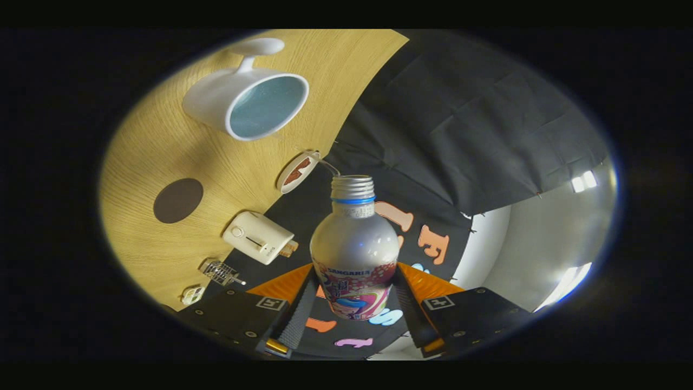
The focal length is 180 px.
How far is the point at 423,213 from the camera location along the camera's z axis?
1.041 meters

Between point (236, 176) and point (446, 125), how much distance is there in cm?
79.5

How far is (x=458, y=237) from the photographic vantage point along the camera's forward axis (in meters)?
1.095

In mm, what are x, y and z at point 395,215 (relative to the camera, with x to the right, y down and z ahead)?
(248, 86, 991)

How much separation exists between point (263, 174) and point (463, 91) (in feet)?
2.525

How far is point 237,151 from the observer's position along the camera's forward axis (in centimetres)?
22.4

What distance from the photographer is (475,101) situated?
45.5 centimetres

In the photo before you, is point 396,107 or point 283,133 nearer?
point 283,133

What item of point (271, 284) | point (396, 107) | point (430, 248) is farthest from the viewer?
point (430, 248)

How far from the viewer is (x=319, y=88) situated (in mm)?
272

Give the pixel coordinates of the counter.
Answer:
(162, 151)

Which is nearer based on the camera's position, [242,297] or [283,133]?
[242,297]

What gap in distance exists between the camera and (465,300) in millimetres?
67

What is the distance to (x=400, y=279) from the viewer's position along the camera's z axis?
0.120 m

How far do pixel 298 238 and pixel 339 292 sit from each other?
0.761 meters

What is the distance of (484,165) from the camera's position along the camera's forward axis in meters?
0.700

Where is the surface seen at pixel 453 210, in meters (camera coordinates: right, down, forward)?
(0.731, 0.068, 1.125)

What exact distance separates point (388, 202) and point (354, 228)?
91.2 centimetres
